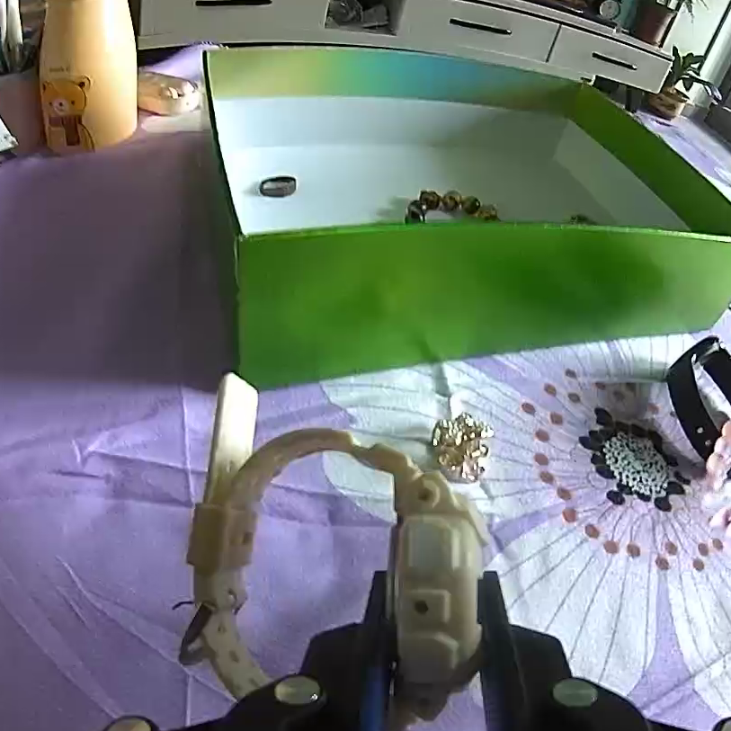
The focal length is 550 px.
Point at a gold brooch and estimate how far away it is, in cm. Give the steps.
Pixel: (462, 443)
Edge pixels: (428, 442), (490, 453)
Span in the image = √((490 − 428)² + (453 − 442)²) = 63 px
Actual span ≈ 2.3 cm
Depth = focal length × actual span / span in the image = 550 × 2.3 / 63 = 20.1 cm
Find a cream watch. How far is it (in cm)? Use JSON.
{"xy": [433, 560], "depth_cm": 9.3}
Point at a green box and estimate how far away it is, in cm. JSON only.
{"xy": [487, 299], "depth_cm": 20.9}
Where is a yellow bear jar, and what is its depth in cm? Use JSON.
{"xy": [87, 57], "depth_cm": 22.5}
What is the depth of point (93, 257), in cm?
22.2
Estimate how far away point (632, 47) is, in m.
1.67
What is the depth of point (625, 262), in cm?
21.8
